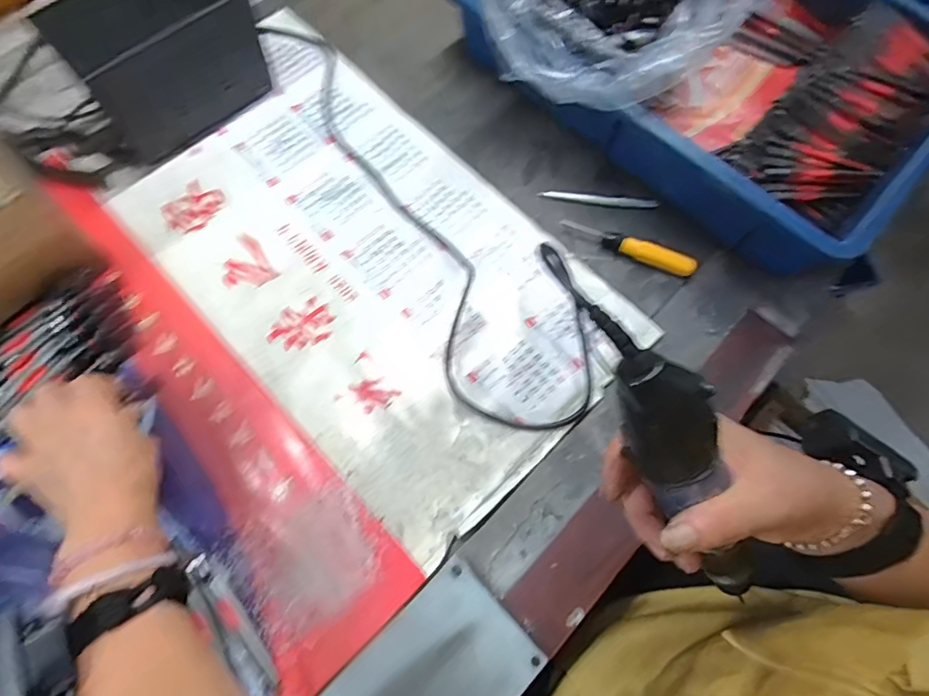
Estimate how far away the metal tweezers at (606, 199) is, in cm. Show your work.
Edge pixels: (537, 195), (659, 205)
True span across the line of sight ≈ 11.4 cm
Span in the image = sqrt((659 - 537)^2 + (205 - 195)^2) = 122 px
Focal length ≈ 500 px
Depth = focal length * true span / span in the image = 500 * 11.4 / 122 = 46.7 cm
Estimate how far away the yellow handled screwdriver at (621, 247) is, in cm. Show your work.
Edge pixels: (560, 221), (696, 272)
True span across the line of sight ≈ 12.8 cm
Span in the image = sqrt((696 - 560)^2 + (272 - 221)^2) = 145 px
Depth = focal length * true span / span in the image = 500 * 12.8 / 145 = 44.1 cm
